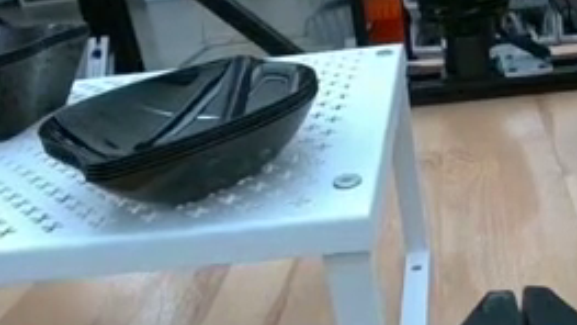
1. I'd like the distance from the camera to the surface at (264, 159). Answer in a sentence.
From where the picture was taken, the surface at (264, 159) is about 0.249 meters away.
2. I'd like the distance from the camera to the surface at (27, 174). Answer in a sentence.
From where the picture was taken, the surface at (27, 174) is about 0.307 meters away.
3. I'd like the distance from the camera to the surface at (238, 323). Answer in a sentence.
From where the picture was taken, the surface at (238, 323) is about 0.428 meters away.
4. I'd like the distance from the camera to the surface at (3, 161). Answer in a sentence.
From where the picture was taken, the surface at (3, 161) is about 0.330 meters away.
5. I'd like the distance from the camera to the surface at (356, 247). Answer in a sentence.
From where the picture was taken, the surface at (356, 247) is about 0.217 meters away.
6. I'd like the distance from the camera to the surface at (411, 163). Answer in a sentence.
From where the picture was taken, the surface at (411, 163) is about 0.419 meters away.
